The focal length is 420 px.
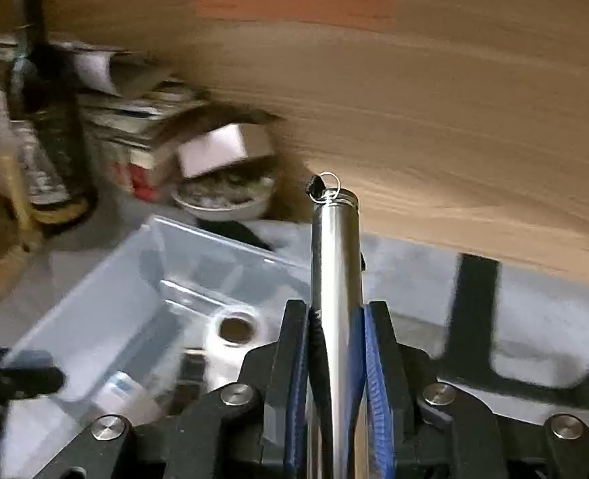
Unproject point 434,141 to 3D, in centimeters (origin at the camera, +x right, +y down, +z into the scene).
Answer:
(13.3, -9.3, 37.5)

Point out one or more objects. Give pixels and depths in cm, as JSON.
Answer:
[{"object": "wooden back wall", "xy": [477, 117], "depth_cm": 34.5}, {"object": "silver metal cylinder", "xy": [335, 306], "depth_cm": 11.6}, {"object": "bin", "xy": [106, 306], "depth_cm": 28.1}]

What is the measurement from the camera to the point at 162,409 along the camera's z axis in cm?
24.4

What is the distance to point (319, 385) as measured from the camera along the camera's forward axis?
0.346 ft

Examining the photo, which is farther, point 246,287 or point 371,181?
point 371,181

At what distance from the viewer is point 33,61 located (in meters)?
0.290

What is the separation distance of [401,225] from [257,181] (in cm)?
16.0

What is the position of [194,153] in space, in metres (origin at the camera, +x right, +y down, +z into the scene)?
(-0.100, -0.084, 0.397)

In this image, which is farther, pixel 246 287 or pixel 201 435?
pixel 246 287

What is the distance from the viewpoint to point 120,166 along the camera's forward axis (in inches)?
15.75

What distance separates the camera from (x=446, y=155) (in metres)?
0.377

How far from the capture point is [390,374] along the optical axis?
90 mm

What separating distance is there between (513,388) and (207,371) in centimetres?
22.1

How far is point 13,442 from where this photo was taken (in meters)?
0.222

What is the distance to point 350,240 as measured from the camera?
0.133m

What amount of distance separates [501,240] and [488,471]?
0.388 metres

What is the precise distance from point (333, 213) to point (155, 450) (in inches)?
3.75

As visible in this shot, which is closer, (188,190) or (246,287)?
(246,287)
